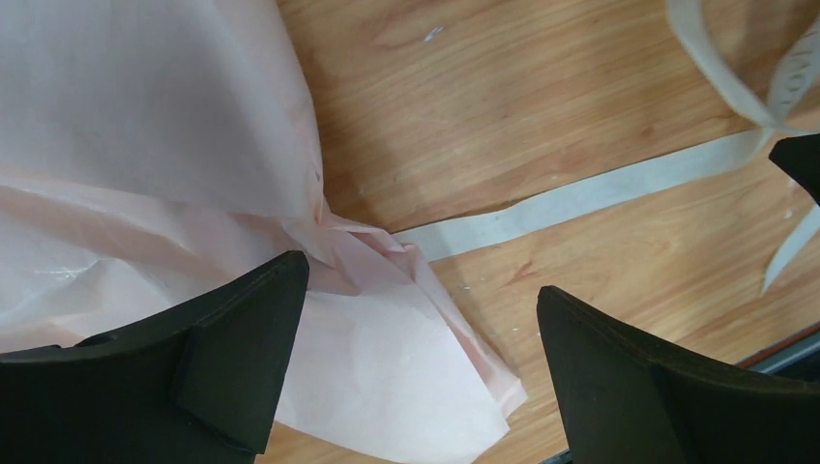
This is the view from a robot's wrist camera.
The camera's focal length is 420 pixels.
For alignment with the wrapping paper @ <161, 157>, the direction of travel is left.
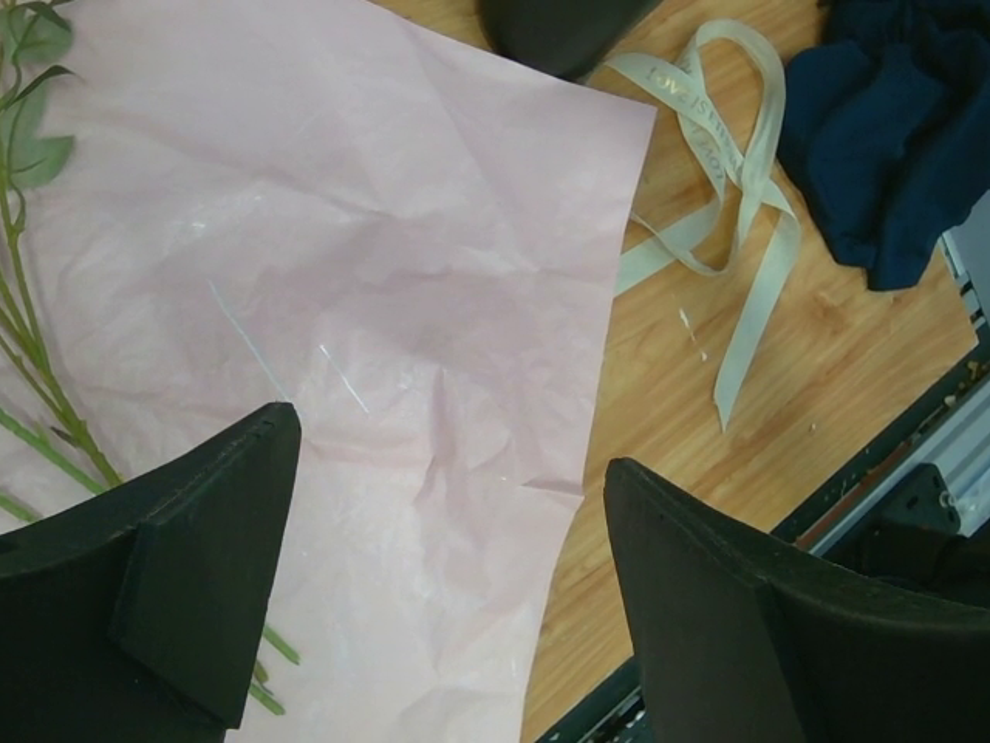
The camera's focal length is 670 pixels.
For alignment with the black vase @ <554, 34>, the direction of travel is right.
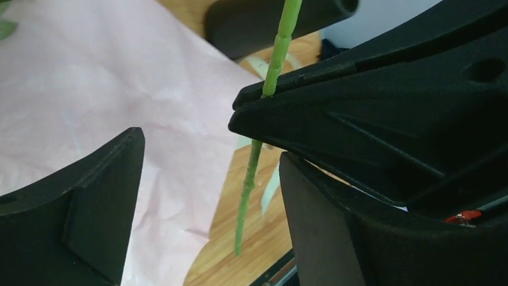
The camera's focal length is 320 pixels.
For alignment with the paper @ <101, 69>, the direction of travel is left.
